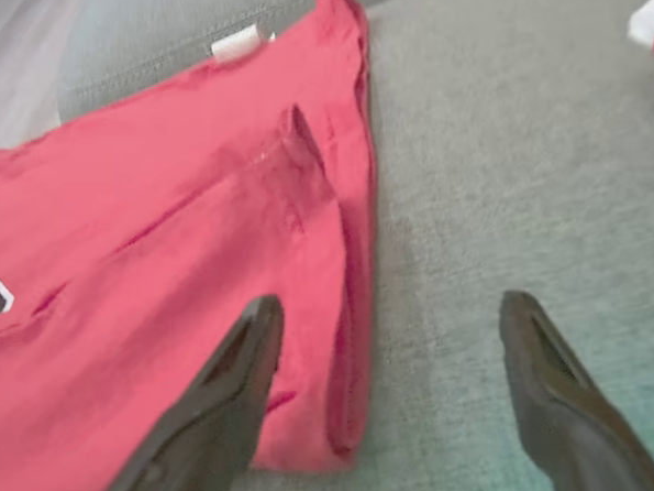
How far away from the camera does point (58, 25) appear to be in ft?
5.740

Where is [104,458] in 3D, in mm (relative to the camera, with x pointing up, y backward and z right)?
(-52, -135, -54)

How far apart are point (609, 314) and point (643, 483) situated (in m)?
0.061

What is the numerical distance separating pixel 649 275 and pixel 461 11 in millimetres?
159

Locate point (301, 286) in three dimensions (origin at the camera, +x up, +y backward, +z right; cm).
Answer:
(-1.0, -13.6, -0.6)

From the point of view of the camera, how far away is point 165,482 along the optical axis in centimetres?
7.0

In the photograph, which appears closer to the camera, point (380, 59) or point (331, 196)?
point (331, 196)

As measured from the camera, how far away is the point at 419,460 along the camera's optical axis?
113 mm

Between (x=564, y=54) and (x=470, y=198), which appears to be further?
(x=564, y=54)

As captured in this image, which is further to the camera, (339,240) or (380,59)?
(380,59)

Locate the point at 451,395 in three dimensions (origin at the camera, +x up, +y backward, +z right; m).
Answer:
(-0.034, -0.119, 0.028)

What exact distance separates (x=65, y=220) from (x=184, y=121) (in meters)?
0.068

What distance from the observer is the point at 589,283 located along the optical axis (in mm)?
122

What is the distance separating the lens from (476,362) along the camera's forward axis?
121 millimetres

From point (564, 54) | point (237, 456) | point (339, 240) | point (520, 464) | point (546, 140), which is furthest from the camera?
point (564, 54)

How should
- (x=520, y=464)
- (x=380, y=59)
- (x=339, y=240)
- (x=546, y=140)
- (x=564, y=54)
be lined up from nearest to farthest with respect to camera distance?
(x=520, y=464)
(x=339, y=240)
(x=546, y=140)
(x=564, y=54)
(x=380, y=59)

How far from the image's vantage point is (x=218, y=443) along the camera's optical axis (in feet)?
0.259

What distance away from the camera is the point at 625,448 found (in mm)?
67

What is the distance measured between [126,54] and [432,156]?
0.361 meters

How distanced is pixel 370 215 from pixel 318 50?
0.122m

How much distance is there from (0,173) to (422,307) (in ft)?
0.885

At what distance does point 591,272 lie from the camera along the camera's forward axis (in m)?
0.123

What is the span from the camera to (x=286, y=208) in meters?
0.149
